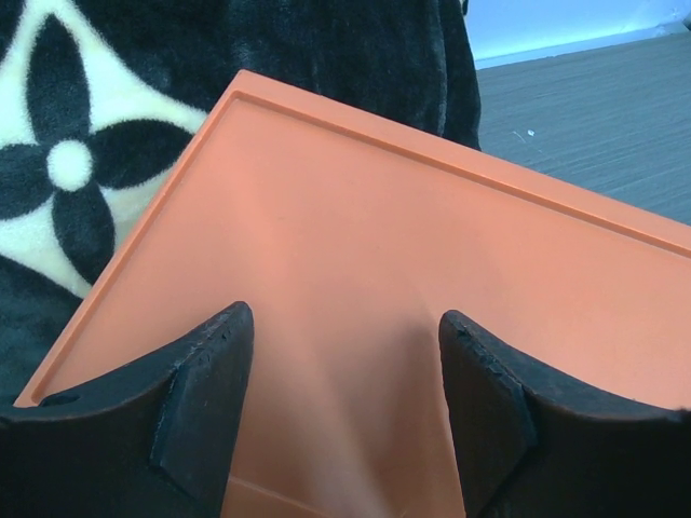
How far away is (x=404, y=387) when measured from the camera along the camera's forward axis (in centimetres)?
15.2

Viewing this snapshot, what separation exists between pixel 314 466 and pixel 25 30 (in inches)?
8.27

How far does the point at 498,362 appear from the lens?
96mm

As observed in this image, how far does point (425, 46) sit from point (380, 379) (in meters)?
0.206

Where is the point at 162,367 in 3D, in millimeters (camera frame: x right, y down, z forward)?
(-36, 22, 92)

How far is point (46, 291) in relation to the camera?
0.229m

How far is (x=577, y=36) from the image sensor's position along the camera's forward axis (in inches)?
23.79

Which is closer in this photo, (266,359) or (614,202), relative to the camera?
(266,359)

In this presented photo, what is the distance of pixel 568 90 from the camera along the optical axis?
559mm

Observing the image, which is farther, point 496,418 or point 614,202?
point 614,202

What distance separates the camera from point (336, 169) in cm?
18.7

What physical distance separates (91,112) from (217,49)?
0.065m

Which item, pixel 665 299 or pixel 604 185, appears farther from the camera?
pixel 604 185

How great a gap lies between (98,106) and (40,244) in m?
0.070

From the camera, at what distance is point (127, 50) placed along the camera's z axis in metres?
0.212

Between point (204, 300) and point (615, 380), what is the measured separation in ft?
0.472

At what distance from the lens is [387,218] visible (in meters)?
0.179

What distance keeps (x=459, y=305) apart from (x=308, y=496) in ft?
0.263

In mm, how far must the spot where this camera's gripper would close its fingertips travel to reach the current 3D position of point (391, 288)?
26

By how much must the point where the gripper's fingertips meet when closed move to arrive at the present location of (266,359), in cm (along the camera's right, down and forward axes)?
(-2.5, 1.4, 0.2)

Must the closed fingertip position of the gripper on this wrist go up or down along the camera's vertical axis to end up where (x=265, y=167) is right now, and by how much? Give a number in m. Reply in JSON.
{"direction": "up", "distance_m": 0.055}

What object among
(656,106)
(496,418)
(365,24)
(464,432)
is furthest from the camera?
(656,106)

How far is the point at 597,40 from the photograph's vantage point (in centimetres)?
61.3

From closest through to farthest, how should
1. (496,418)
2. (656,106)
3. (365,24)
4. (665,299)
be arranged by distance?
(496,418), (665,299), (365,24), (656,106)

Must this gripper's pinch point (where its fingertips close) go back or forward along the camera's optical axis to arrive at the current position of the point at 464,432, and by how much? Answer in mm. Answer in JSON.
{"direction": "back", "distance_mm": 34}

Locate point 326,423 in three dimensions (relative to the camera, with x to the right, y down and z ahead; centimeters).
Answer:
(-0.6, 5.1, 14.4)

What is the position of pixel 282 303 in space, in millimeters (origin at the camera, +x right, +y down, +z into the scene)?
(-22, 15, 160)
